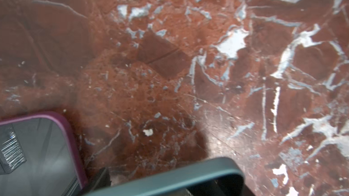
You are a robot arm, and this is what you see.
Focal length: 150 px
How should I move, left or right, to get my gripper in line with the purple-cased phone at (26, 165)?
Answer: left
